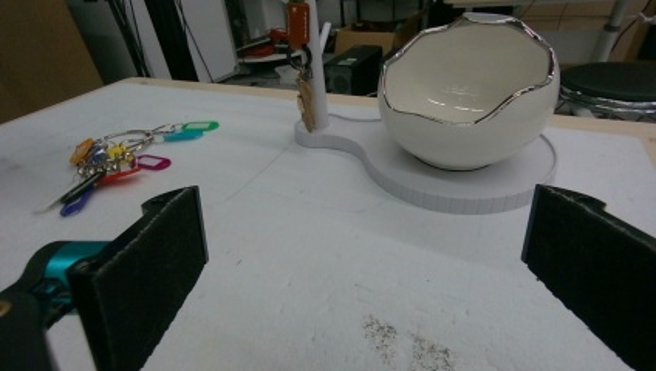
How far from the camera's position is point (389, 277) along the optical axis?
215mm

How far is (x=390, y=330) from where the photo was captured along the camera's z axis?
0.609 feet

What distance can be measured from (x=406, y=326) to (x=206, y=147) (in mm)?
296

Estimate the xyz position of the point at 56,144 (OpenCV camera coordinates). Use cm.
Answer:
(-35.1, -5.2, 43.2)

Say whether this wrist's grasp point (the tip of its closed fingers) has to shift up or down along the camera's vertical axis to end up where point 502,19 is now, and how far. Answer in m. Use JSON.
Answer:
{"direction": "up", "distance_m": 0.133}

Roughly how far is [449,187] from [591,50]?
211.4cm

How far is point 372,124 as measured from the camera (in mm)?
363

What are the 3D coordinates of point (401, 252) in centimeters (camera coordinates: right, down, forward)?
(5.0, 4.7, 23.1)

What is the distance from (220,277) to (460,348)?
0.501 feet

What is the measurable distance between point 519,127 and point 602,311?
188 millimetres

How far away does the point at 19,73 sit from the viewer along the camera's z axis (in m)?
1.481

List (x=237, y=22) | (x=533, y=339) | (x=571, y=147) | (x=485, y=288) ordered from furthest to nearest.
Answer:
(x=237, y=22), (x=571, y=147), (x=485, y=288), (x=533, y=339)

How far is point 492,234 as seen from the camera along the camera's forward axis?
23.6 cm

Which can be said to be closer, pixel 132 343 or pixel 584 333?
pixel 132 343

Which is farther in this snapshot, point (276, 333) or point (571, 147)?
point (571, 147)

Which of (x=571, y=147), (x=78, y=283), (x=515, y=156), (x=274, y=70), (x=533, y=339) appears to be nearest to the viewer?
(x=78, y=283)

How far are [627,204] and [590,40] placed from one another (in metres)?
2.055

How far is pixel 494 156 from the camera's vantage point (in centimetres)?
24.7

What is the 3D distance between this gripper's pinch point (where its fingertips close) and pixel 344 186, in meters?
0.187

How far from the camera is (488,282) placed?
0.671 feet

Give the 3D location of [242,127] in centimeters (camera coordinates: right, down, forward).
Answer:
(-10.7, -7.2, 42.1)

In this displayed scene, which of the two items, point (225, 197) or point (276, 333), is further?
point (225, 197)

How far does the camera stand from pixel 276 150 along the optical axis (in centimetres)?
36.3

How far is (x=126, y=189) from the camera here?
1.077 feet

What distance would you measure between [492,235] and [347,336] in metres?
0.126

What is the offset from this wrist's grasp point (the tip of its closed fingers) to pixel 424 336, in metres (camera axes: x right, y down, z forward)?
(0.043, 0.075, 0.068)

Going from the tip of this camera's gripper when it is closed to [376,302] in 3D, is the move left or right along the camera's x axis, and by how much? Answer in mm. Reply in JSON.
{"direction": "right", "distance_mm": 20}
